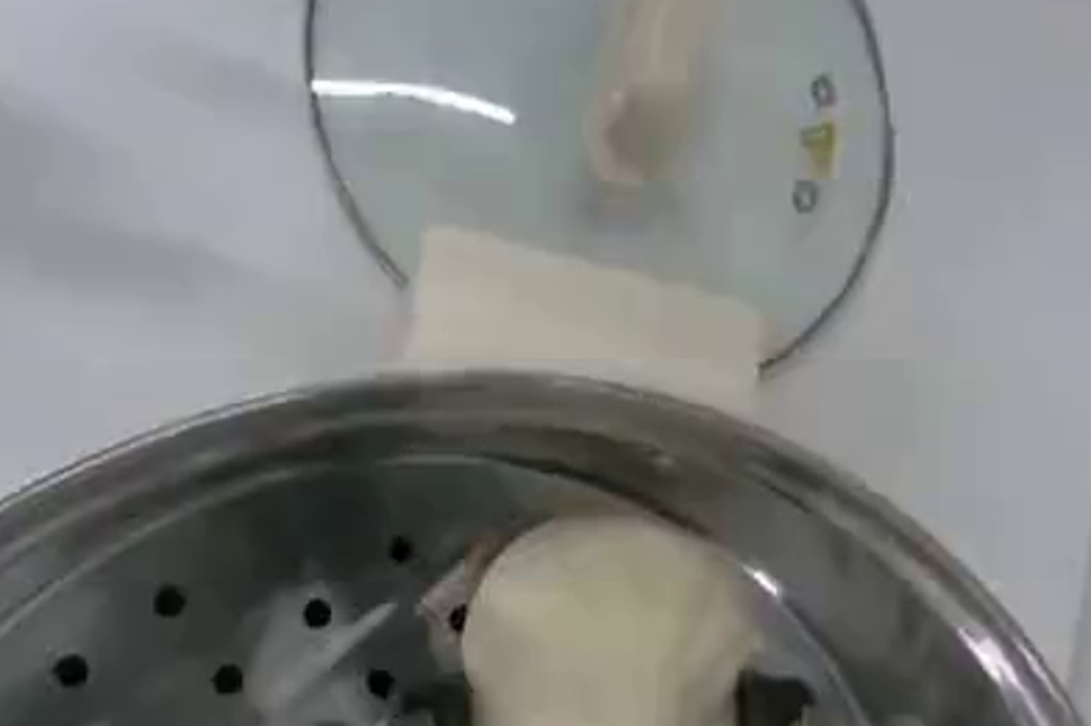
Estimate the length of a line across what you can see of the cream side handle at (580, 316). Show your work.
Actual size ≈ 7.3 cm
Edges: (412, 296), (760, 338)
Size in the image = √((760 - 412)² + (338 - 296)²) = 351 px
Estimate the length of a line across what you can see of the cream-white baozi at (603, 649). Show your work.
Actual size ≈ 6.5 cm
Edges: (460, 649), (758, 649)
Size in the image = 758 - 460 = 298 px
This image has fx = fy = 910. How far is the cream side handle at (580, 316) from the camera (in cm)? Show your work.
Distance from the camera = focal length · actual size / size in the image = 910 · 7.3 / 351 = 18.9 cm
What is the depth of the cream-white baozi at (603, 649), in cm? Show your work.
Distance from the camera = focal length · actual size / size in the image = 910 · 6.5 / 298 = 19.8 cm
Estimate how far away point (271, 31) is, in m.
0.377
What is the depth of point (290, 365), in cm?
36.1
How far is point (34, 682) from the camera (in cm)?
19.2
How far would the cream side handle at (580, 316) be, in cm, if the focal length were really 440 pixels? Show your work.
Distance from the camera = focal length · actual size / size in the image = 440 · 7.3 / 351 = 9.2 cm
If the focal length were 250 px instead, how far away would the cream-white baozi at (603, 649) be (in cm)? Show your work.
Distance from the camera = focal length · actual size / size in the image = 250 · 6.5 / 298 = 5.5 cm
